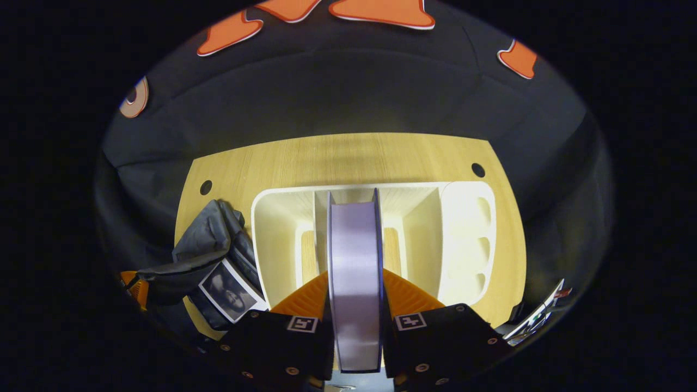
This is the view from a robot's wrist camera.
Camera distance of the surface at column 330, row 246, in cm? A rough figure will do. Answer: 12
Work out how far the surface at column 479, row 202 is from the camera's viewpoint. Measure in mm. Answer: 217
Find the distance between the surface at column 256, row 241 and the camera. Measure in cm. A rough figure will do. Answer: 21
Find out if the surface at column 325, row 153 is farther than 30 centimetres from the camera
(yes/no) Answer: yes
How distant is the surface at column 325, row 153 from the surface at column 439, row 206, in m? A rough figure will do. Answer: 0.34
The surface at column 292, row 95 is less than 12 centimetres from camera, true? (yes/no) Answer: no
